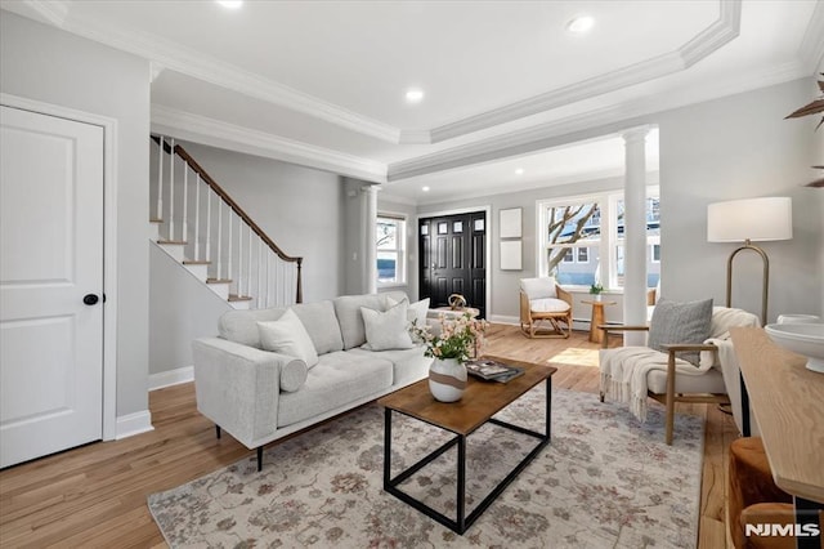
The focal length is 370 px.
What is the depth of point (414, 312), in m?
3.350
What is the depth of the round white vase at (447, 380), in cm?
186.8
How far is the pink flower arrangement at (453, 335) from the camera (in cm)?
195.4
